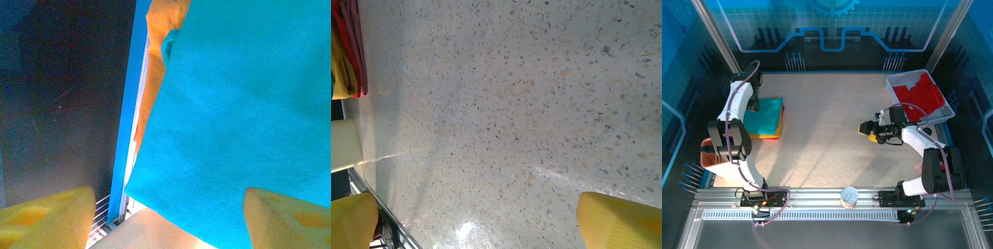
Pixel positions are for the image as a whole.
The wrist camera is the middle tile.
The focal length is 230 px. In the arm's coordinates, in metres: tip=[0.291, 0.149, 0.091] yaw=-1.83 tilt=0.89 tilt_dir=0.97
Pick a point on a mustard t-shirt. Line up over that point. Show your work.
Mustard t-shirt: pixel (333, 50)
Spot straight below the gripper: (575, 155)
Gap right in the image ≈ -0.414 m
Gap up in the image ≈ 0.092 m
Image right, in the arm's axes = (cos(yaw), sin(yaw)) = (cos(-1.83), sin(-1.83)) = (-0.256, -0.967)
Image up, in the arm's axes = (-sin(yaw), cos(yaw)) = (0.967, -0.256)
Move = gap right · image right + gap up · image up = -0.414 · (-0.256, -0.967) + 0.092 · (0.967, -0.256) = (0.195, 0.377) m
Target = tip + move = (0.291, 0.149) + (0.195, 0.377) = (0.486, 0.526) m
Distance to move = √(0.195² + 0.377²) = 0.424 m
Lined up before the move (within 0.02 m)? 0.424 ≥ 0.02, so no
